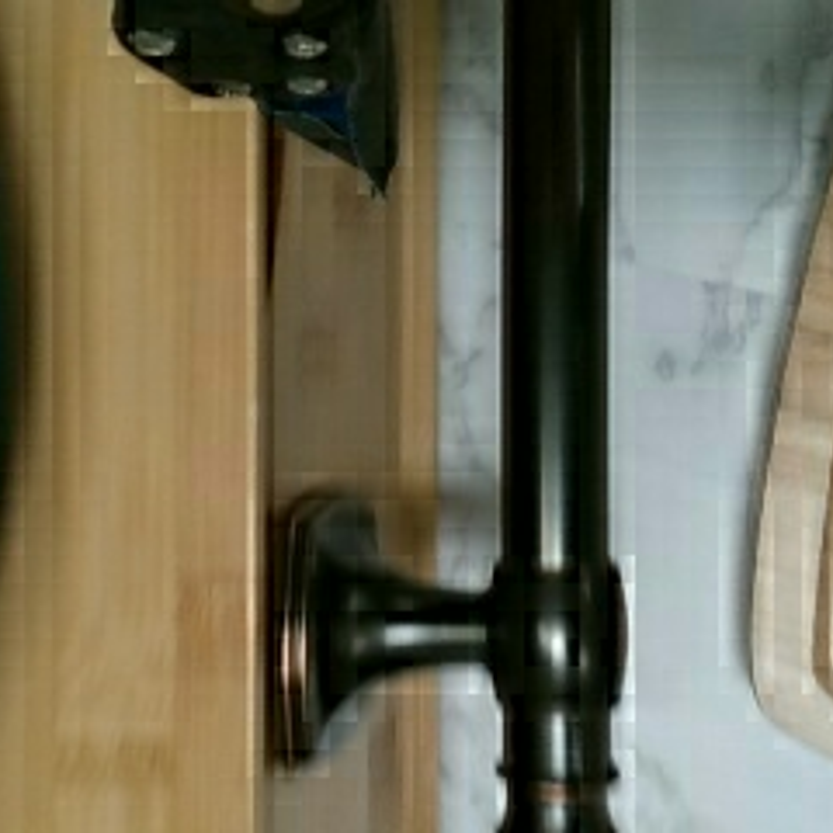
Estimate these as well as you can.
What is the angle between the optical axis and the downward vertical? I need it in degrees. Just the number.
13
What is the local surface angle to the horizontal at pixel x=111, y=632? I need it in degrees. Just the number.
1
